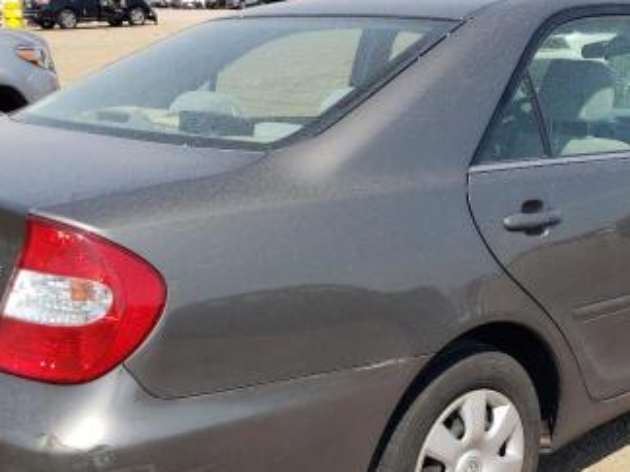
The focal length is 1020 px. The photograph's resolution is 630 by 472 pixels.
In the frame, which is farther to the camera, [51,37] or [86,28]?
[86,28]

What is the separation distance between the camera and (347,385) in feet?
8.13

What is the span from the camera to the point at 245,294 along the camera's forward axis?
2.31 meters

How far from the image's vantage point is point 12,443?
2209 mm

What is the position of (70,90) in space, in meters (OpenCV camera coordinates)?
(-0.83, -0.49, 3.61)

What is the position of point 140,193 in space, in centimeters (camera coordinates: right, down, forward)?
(-39, -9, 236)

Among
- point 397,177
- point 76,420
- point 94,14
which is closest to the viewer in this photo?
point 76,420

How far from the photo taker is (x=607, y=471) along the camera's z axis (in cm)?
363

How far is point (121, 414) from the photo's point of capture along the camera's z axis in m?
2.19

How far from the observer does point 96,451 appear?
2.16 meters

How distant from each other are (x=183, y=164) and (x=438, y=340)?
0.79 m

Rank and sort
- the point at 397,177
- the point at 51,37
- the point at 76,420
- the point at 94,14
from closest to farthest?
1. the point at 76,420
2. the point at 397,177
3. the point at 51,37
4. the point at 94,14

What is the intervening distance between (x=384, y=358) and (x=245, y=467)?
1.47 feet

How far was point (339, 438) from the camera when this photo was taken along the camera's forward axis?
249cm

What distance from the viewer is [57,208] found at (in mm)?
2279

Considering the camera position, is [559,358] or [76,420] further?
[559,358]

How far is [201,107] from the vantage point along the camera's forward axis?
3.09 meters

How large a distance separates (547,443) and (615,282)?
1.83 ft

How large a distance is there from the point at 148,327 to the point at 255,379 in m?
0.29

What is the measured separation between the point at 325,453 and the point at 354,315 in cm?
35

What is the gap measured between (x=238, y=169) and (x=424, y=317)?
1.98ft

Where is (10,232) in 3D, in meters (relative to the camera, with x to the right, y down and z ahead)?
(-0.67, -0.01, 2.31)

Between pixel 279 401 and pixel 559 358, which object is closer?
pixel 279 401
